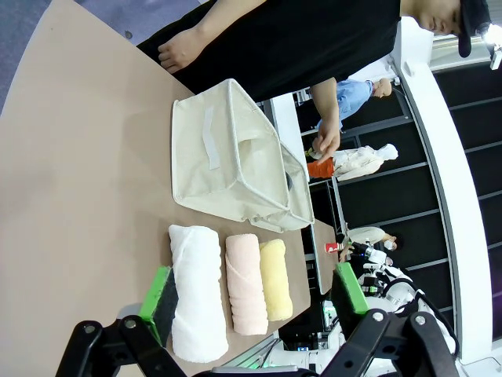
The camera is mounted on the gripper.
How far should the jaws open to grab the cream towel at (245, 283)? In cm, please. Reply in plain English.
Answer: To grasp the cream towel at (245, 283), the gripper must open about 6.9 cm.
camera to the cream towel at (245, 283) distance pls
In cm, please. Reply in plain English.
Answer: The cream towel at (245, 283) has a depth from the camera of 55.3 cm.
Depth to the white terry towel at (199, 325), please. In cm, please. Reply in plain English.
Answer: The white terry towel at (199, 325) has a depth from the camera of 36.7 cm.
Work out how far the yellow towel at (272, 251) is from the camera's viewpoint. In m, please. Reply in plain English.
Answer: The yellow towel at (272, 251) appears at a camera distance of 0.716 m.
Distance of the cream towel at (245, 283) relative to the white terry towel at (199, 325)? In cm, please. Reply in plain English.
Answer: The Euclidean distance from the white terry towel at (199, 325) to the cream towel at (245, 283) measures 19.6 cm.
